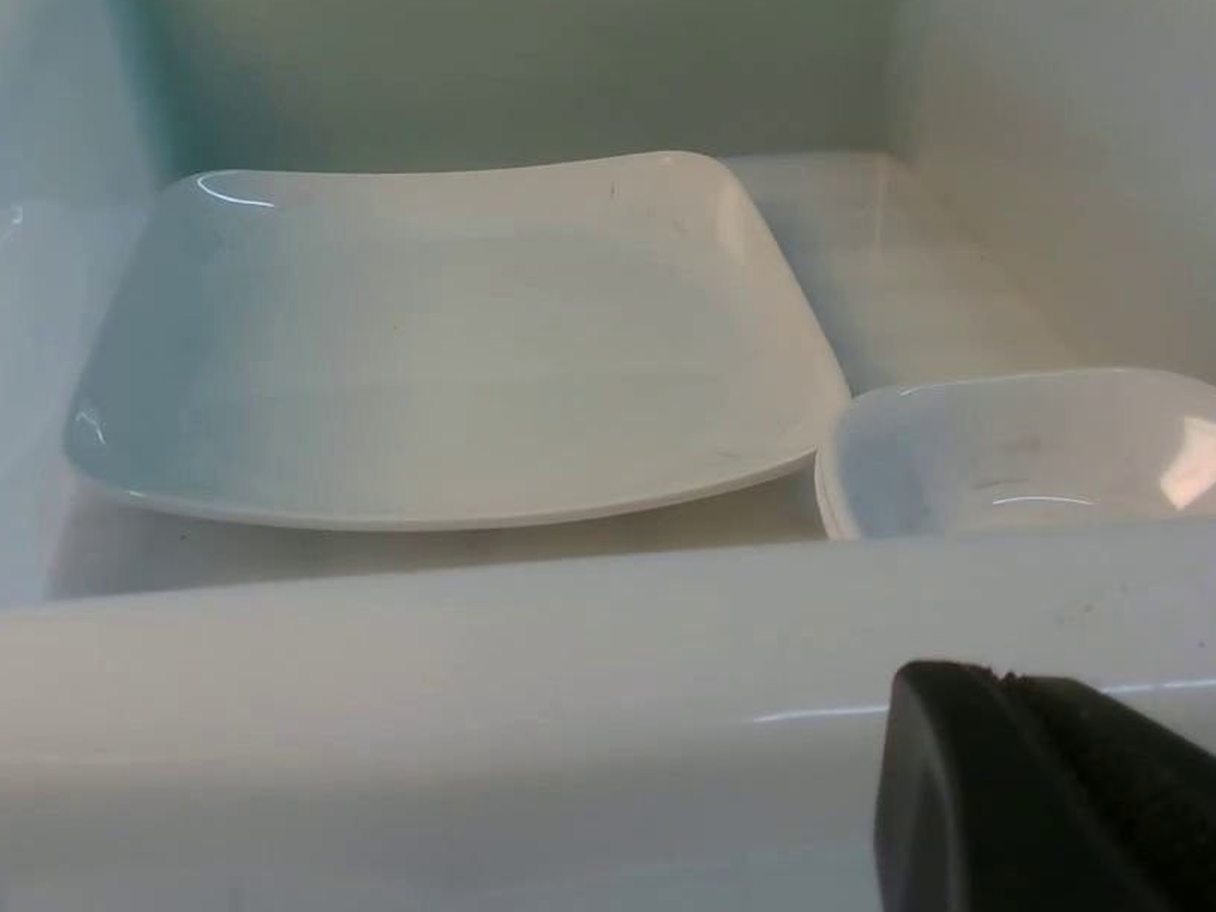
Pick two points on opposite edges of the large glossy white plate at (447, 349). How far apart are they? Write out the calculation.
Real span ≈ 24.0 cm
Edge pixels: (89, 361), (819, 329)
Span in pixels = sqrt((819 - 89)^2 + (361 - 329)^2) = 731 px
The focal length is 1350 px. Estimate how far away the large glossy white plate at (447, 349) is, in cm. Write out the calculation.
Depth = focal length * real span / span in pixels = 1350 * 24.0 / 731 = 44.3 cm
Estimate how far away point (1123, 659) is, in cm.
13.6
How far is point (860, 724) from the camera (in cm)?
13.2
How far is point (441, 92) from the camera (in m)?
0.596
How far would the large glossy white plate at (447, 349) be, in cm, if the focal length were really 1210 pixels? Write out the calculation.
Depth = focal length * real span / span in pixels = 1210 * 24.0 / 731 = 39.7 cm
